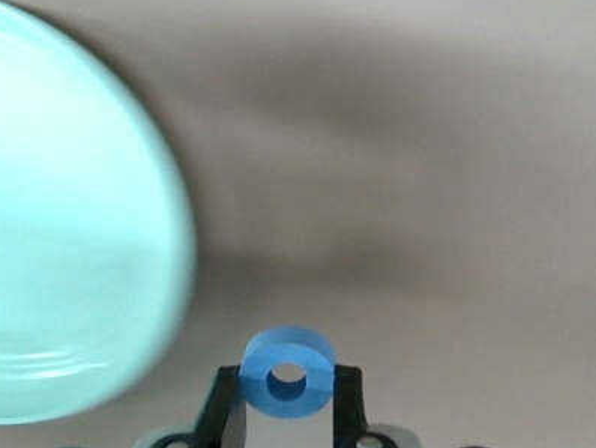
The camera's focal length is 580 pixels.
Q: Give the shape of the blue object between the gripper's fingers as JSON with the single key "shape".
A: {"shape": "ring"}
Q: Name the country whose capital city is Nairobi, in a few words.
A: Kenya
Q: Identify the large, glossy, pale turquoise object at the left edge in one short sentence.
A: It appears to be a plate or a shallow dish.
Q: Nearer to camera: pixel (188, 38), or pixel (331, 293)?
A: pixel (188, 38)
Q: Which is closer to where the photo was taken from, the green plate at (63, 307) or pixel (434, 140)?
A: pixel (434, 140)
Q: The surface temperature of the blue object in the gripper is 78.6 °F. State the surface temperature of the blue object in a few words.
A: 78.6 °F
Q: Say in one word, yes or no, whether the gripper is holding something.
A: Yes
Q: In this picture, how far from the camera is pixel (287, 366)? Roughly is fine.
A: about 17 cm
